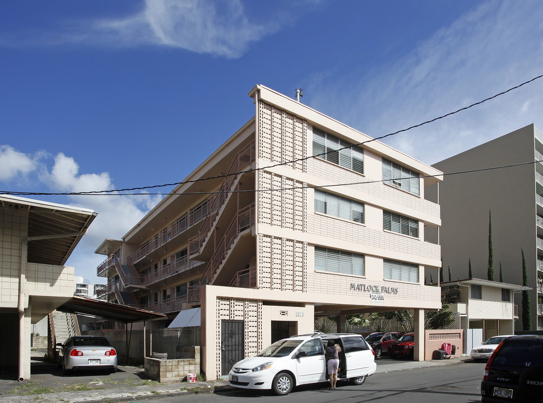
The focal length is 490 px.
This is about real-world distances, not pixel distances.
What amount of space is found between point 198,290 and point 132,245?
23.0 meters

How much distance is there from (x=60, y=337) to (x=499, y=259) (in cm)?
3849

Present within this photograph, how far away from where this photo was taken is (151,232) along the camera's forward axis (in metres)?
39.9

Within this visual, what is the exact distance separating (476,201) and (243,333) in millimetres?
37698

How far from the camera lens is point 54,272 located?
15297 millimetres

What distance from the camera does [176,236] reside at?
100 ft

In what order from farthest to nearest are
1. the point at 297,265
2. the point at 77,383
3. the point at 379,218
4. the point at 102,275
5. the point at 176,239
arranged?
the point at 102,275 → the point at 176,239 → the point at 379,218 → the point at 297,265 → the point at 77,383

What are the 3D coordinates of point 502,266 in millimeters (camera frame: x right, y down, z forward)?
(21579, 6050, 45719)

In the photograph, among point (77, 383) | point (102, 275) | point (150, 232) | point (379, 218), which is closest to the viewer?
point (77, 383)

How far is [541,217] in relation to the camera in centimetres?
4591

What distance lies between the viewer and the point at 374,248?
76.0 ft

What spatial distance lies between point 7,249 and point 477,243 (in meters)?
43.3

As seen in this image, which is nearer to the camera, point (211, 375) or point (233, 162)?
point (211, 375)

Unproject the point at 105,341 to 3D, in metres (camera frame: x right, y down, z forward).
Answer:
(-6.16, 5.22, 18.17)

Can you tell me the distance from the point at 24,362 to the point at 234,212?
1004 cm

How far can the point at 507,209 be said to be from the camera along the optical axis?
45.2m

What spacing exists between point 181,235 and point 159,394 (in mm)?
17689

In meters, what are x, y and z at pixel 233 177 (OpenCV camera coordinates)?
(-1.62, -1.04, 20.83)

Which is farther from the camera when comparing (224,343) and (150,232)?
(150,232)

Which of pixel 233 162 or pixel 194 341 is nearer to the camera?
pixel 194 341

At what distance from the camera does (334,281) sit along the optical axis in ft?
68.0

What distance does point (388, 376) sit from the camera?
1809 centimetres

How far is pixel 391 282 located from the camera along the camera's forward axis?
944 inches
